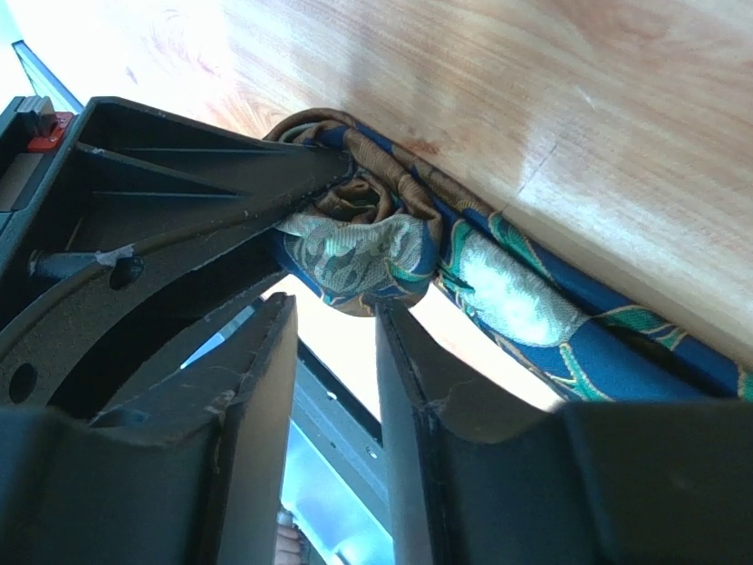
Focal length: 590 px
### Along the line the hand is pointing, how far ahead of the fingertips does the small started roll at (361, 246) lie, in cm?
2 centimetres more.

